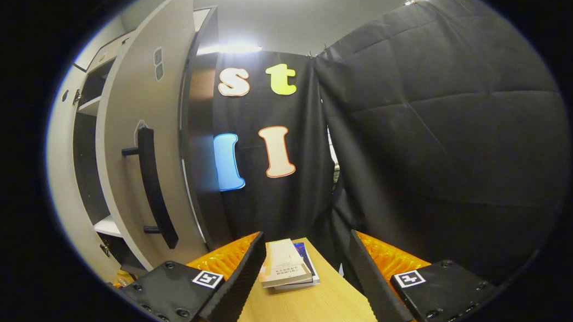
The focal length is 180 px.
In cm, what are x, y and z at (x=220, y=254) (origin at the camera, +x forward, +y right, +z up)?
(10.3, -5.0, -7.5)

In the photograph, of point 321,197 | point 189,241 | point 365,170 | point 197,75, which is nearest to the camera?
point 189,241

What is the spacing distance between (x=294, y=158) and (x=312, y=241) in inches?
24.80

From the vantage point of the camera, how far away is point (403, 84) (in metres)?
0.480

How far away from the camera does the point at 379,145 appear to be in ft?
2.127

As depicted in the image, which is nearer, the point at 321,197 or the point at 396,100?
the point at 396,100

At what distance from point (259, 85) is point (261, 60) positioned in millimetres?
240

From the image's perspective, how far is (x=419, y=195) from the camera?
0.484 meters

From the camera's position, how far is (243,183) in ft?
2.792

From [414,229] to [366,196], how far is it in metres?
0.294

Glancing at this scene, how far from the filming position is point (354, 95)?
73.4 cm

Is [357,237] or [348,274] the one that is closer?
[357,237]

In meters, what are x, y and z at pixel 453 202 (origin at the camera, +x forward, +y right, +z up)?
(0.353, 0.528, -0.157)

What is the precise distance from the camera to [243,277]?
84 millimetres

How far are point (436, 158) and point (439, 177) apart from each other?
0.244 feet

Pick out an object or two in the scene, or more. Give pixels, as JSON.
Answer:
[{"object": "wooden table", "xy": [307, 315]}, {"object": "dark handle", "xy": [153, 189]}]

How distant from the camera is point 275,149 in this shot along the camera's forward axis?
97.8 cm

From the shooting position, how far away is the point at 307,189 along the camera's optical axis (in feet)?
3.385
